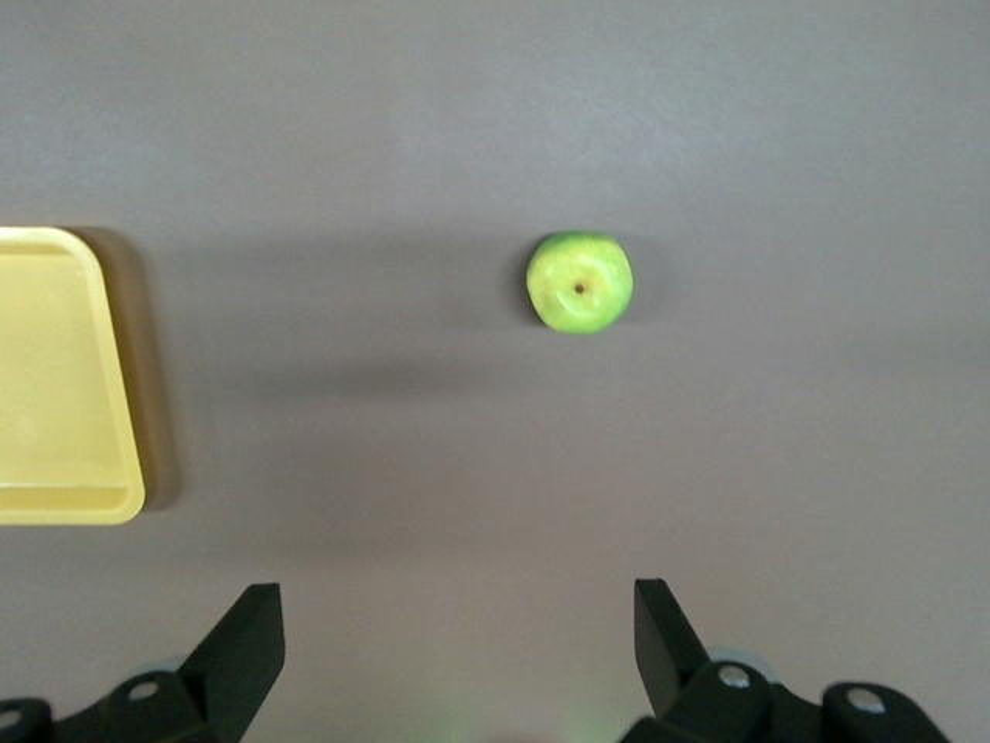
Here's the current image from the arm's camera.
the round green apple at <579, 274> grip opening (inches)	3
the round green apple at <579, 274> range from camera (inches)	17
